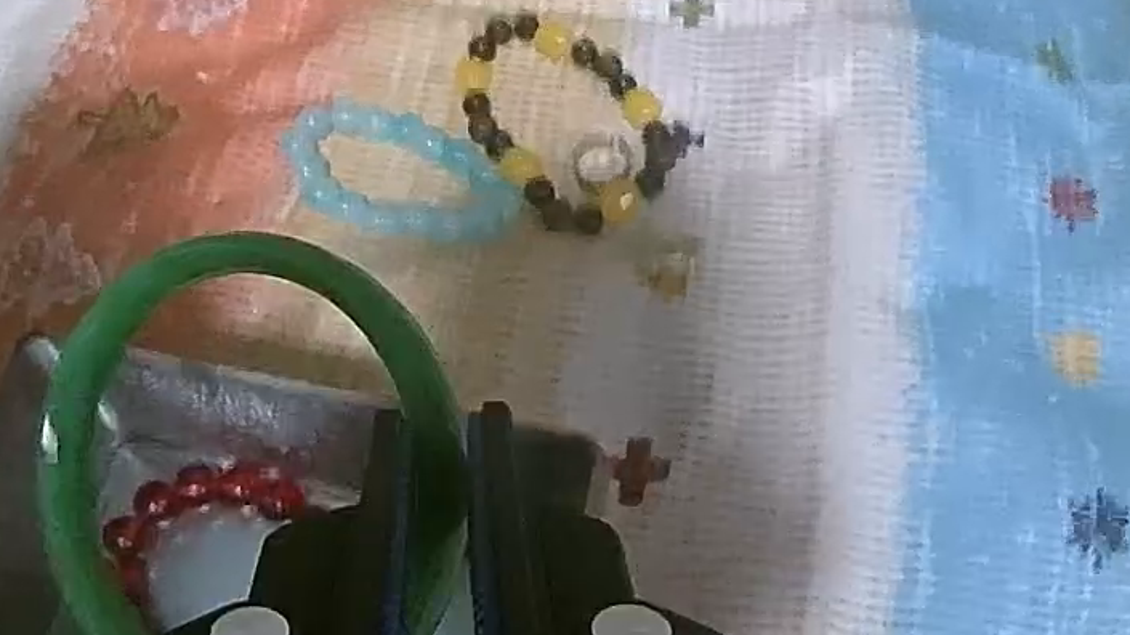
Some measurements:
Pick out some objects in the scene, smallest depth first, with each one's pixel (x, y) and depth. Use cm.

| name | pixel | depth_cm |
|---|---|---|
| red bead bracelet | [265, 489] | 24.0 |
| black and yellow bracelet | [614, 199] | 30.0 |
| light blue bead bracelet | [491, 206] | 30.3 |

